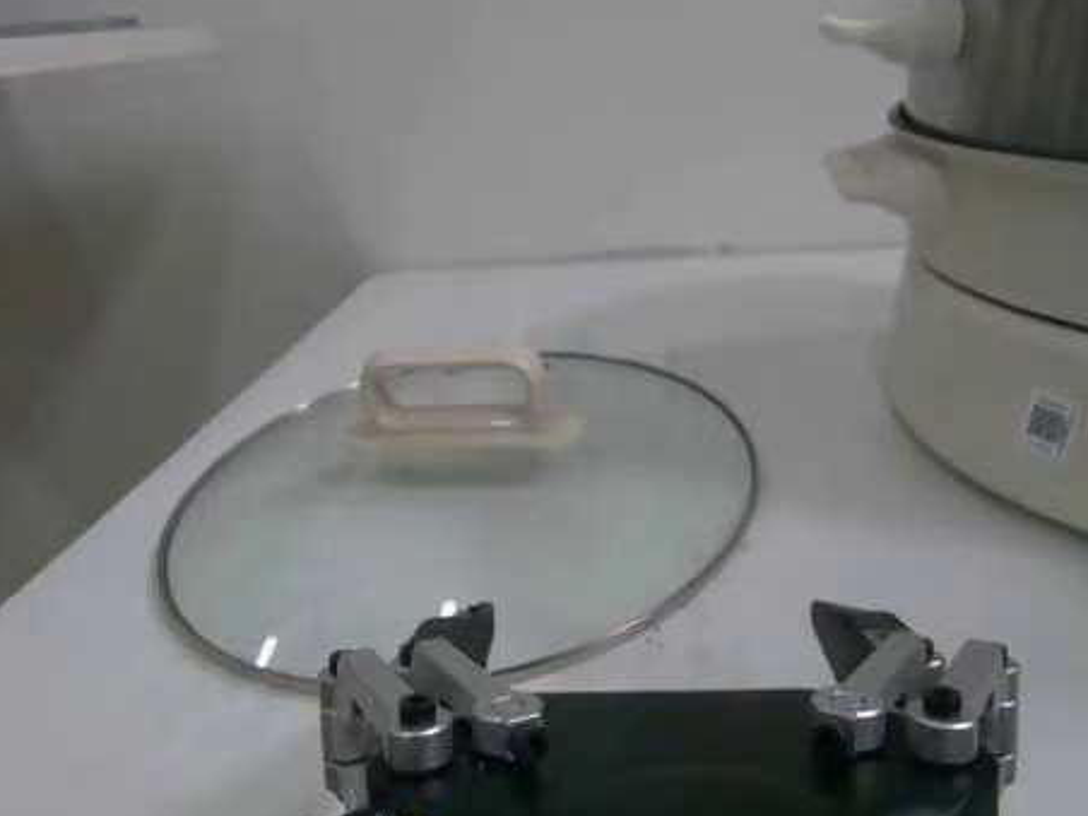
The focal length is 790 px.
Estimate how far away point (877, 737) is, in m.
0.154
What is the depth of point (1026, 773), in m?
0.234
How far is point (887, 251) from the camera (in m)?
0.670
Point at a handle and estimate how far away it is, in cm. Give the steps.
Pixel: (908, 27)
Opposite edges: (822, 30), (964, 30)
Size in pixels = 964 - 822 = 142 px
Real size ≈ 5.4 cm
Depth = focal length * real size / size in pixels = 790 * 5.4 / 142 = 30.0 cm
